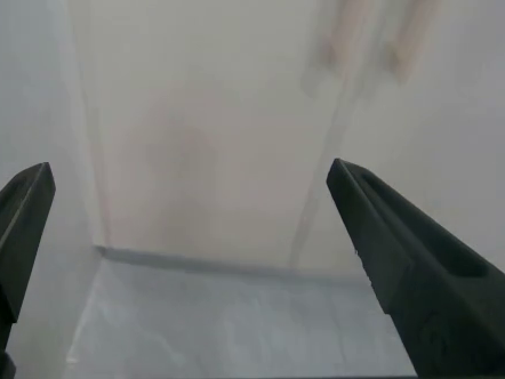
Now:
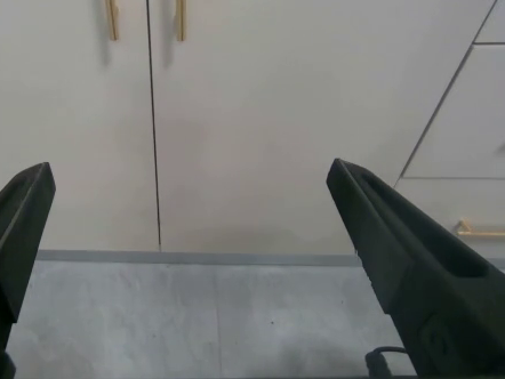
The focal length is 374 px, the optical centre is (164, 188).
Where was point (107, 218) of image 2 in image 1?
[250, 236]
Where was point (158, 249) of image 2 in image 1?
[288, 266]
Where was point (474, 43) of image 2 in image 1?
out of view
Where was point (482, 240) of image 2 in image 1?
out of view
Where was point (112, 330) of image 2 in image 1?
[237, 343]
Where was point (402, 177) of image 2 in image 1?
out of view
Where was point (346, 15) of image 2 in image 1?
out of view
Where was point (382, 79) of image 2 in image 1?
out of view
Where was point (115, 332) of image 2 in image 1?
[240, 345]
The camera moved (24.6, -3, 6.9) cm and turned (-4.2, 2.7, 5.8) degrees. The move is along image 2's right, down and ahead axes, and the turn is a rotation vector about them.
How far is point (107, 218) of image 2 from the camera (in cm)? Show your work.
Same point in image 1: (250, 236)
Lens distortion: small
Corrected for the turn = (250, 236) rotated by (4.2, -2.7, -5.8) degrees = (234, 200)
Disparity in x = 234 - 107 = 127 px
Pixels from centre = 234 - 164 = 70 px
Depth = (focal length · move right - pixels from centre · move ahead) / disparity = (374 · 24.6 - 70 · 6.9) / 127 = (9200.4 - 483) / 127 = 8717.4 / 127 = 68.6 cm
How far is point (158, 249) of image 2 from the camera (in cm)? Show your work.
Same point in image 1: (288, 266)
Lens distortion: small
Corrected for the turn = (288, 266) rotated by (4.2, -2.7, -5.8) degrees = (273, 225)
Disparity in x = 273 - 158 = 115 px
Pixels from centre = 273 - 164 = 109 px
Depth = (focal length · move right - pixels from centre · move ahead) / disparity = (374 · 24.6 - 109 · 6.9) / 115 = (9200.4 - 752.1) / 115 = 8448.3 / 115 = 73.5 cm
